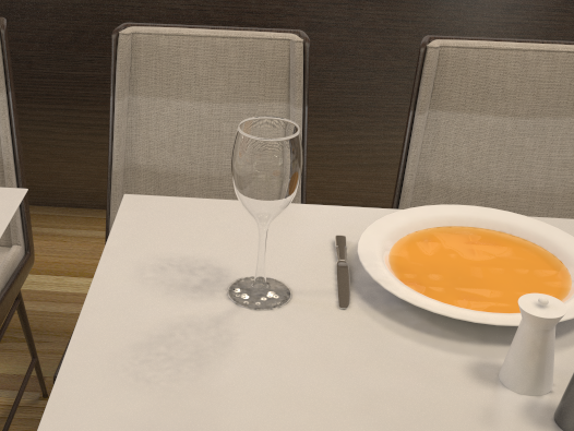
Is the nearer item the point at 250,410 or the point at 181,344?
the point at 250,410

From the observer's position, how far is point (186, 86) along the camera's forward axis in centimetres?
181

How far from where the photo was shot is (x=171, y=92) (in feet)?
5.95

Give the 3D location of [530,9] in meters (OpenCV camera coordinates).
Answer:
(0.68, -0.58, 2.82)

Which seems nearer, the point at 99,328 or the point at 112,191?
the point at 99,328

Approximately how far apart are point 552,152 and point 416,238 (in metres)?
0.59

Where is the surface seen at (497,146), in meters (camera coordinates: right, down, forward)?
(0.39, -0.13, 1.84)

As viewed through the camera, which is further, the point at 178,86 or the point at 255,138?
the point at 178,86

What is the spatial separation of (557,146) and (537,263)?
0.58 m

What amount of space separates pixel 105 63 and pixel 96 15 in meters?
0.15

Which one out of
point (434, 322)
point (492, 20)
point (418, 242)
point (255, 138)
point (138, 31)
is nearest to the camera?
point (255, 138)

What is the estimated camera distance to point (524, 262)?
52.4 inches

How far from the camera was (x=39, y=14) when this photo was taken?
2.82m

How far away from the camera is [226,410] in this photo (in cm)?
103

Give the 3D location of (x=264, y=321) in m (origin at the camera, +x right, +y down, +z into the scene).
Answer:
(-0.03, 0.13, 1.19)

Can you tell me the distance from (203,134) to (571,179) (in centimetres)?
70

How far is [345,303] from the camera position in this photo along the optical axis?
1237 millimetres

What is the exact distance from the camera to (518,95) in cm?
181

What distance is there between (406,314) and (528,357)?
0.19m

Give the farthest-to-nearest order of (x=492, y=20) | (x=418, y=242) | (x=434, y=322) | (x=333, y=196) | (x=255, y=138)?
1. (x=333, y=196)
2. (x=492, y=20)
3. (x=418, y=242)
4. (x=434, y=322)
5. (x=255, y=138)

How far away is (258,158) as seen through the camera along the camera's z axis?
1125 mm

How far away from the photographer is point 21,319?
2040 mm

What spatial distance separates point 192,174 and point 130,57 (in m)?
0.25
